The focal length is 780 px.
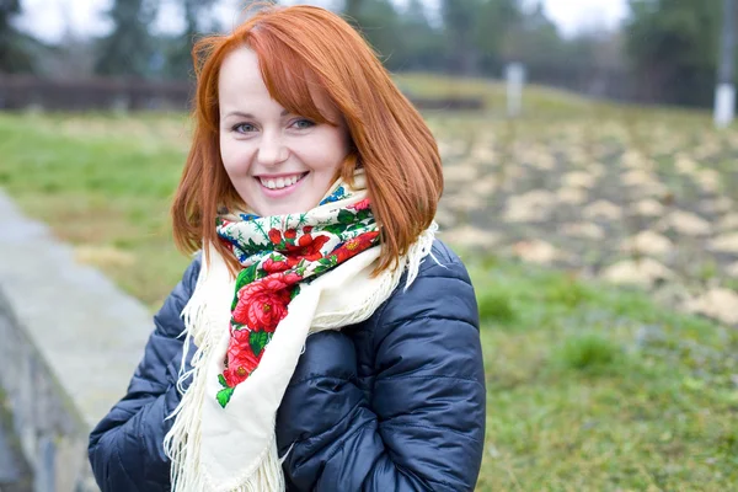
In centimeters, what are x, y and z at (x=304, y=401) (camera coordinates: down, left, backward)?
(25, 10, -124)

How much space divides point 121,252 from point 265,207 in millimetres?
3544

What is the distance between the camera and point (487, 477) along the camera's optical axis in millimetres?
2084

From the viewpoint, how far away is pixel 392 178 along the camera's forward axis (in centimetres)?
129

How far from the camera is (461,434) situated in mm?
1234

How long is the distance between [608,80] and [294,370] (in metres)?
29.8

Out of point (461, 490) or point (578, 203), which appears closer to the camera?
point (461, 490)

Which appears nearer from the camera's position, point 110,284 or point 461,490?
point 461,490

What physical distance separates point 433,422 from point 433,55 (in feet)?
126

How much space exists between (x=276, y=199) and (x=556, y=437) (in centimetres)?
136

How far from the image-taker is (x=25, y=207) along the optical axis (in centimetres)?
622

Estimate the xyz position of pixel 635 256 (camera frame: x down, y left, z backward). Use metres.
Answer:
(0.06, -1.45, -4.22)

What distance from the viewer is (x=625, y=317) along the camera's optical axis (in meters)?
3.30

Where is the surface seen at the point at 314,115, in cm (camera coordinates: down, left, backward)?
(-22, 9, -128)

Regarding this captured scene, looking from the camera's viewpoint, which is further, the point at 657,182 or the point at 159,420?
the point at 657,182

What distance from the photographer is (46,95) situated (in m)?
19.1

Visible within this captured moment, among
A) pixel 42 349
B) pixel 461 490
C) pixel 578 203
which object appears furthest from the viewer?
pixel 578 203

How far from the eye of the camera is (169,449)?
4.57 feet

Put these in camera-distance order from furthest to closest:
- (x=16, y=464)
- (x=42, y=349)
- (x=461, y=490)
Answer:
(x=16, y=464) > (x=42, y=349) > (x=461, y=490)

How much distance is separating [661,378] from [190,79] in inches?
72.7

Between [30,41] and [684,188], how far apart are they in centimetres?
2122

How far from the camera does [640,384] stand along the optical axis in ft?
8.59

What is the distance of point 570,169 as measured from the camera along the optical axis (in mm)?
8211
